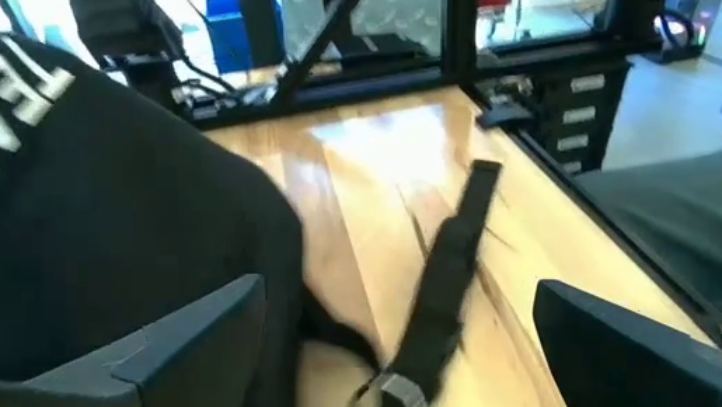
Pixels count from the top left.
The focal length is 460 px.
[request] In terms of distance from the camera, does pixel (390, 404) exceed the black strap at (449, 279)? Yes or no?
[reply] no
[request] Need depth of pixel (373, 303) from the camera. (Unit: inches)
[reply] 12.1 in
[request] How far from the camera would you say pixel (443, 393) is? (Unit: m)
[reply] 0.249 m
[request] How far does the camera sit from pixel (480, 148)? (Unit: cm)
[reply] 45.6 cm
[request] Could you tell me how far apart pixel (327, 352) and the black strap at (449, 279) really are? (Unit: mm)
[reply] 92 mm
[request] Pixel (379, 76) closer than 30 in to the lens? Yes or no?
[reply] yes
